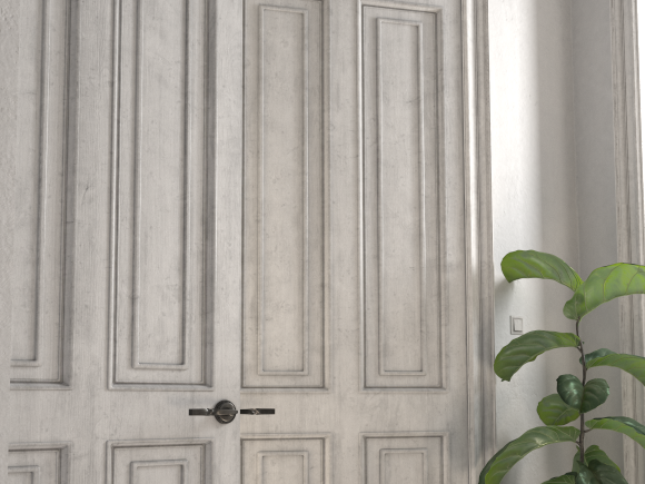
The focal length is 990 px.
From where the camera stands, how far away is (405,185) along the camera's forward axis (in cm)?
408

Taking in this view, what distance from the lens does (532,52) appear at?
14.7 feet

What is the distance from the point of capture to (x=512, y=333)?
163 inches

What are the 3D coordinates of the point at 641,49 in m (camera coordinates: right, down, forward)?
(1.41, -0.85, 4.36)

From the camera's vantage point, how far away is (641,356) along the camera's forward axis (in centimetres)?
379

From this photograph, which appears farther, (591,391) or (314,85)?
(314,85)

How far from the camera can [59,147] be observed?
10.2 ft

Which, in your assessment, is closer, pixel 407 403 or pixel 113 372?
pixel 113 372

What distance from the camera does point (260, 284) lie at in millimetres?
3858

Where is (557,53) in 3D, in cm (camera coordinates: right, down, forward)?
(109, -87, 458)

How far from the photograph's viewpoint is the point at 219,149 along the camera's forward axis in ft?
11.3

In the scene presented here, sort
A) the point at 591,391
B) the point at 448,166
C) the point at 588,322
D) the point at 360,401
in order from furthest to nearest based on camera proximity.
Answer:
the point at 588,322 → the point at 448,166 → the point at 360,401 → the point at 591,391

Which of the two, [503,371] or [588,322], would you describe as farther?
[588,322]

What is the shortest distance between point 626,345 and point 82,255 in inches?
92.9

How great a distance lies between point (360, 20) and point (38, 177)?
5.42 ft

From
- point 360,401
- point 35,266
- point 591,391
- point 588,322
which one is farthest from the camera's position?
point 588,322

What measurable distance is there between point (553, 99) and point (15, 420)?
2.80 meters

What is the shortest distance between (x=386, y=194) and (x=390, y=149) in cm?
19

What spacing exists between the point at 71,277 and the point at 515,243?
1996 millimetres

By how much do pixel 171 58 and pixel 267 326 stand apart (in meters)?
1.08

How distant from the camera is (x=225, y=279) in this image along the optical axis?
11.1 ft

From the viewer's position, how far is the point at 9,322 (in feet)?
9.52

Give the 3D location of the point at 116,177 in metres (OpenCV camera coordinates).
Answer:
(-0.66, -0.20, 3.21)
